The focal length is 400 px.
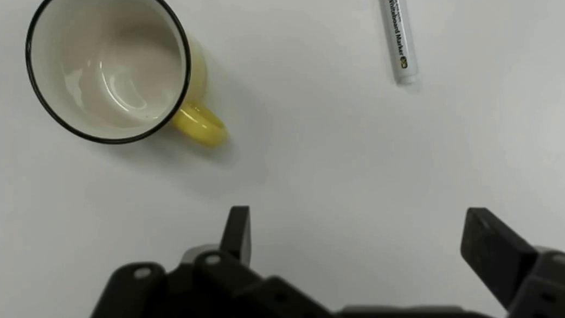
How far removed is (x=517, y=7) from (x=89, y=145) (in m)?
0.35

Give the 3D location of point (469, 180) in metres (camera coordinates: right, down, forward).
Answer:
(0.158, 0.018, 0.336)

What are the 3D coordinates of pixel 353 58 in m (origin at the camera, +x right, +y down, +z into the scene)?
(0.056, -0.079, 0.317)

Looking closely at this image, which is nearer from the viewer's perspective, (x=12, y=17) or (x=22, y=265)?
(x=12, y=17)

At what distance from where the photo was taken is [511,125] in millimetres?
329

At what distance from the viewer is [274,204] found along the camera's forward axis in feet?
1.09

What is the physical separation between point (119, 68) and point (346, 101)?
0.18m

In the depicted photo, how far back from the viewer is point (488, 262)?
0.14 meters

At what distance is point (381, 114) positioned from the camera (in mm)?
325

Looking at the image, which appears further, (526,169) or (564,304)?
(526,169)

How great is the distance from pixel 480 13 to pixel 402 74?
0.07 m

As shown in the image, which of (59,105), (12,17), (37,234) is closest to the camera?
(59,105)

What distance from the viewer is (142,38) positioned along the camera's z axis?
30.4 centimetres

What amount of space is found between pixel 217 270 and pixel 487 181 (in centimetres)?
29.7

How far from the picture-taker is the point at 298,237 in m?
0.34

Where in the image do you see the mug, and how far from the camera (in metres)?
(114, 64), 0.306 metres

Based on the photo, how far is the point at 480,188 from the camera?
337mm

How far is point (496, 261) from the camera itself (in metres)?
0.13
